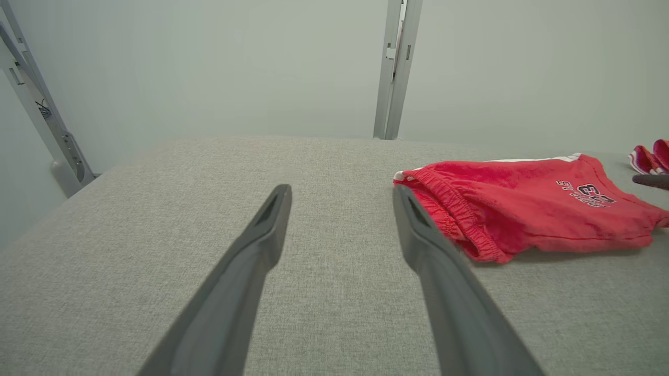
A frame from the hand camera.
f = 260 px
Am I right that the grey metal post at <394, 67> is closer to the camera than the waistband at <444, 208>, or not?
A) No
B) Yes
A) No
Am I right that the spot at <565, 27> is closer to the camera than the spot at <120, 328>, or not?
A) No
B) Yes
A) No
Am I right that the spot at <123, 167> is closer to the camera than the spot at <375, 186>, or not?
A) Yes
B) No
B) No
